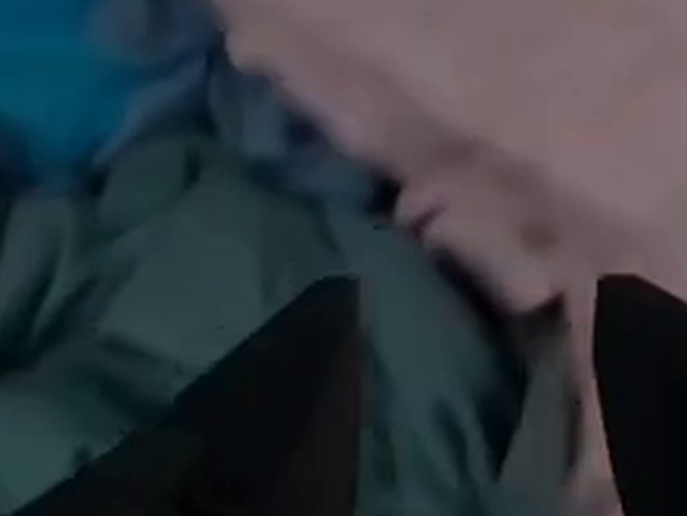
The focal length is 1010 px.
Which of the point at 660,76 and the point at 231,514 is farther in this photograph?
the point at 660,76

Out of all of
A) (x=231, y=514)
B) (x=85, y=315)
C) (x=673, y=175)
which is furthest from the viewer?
(x=85, y=315)

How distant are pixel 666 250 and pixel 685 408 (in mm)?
232

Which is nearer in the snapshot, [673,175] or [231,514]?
[231,514]

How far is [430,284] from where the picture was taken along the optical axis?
13.43 inches

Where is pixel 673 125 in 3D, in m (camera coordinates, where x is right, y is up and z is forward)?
(0.097, 0.039, 0.291)

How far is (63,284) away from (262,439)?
31.2cm

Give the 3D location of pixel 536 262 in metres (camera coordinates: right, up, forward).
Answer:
(0.064, -0.001, 0.333)

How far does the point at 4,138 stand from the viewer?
1.341 ft

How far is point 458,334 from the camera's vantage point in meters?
0.34

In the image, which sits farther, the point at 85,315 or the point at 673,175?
the point at 85,315

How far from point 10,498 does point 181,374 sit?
68 millimetres

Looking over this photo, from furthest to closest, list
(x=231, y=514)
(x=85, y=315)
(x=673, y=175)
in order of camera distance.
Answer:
(x=85, y=315) > (x=673, y=175) > (x=231, y=514)

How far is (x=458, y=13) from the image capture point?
29.0 centimetres

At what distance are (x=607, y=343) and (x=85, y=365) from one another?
0.29m

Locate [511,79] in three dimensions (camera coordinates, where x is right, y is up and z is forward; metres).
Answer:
(0.049, 0.052, 0.288)

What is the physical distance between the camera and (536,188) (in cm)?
31.1

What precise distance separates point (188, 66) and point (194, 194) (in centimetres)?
6.0

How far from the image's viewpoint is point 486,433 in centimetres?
33.9

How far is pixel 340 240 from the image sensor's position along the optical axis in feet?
1.15

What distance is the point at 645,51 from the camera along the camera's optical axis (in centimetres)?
29.3

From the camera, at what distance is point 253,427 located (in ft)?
0.24
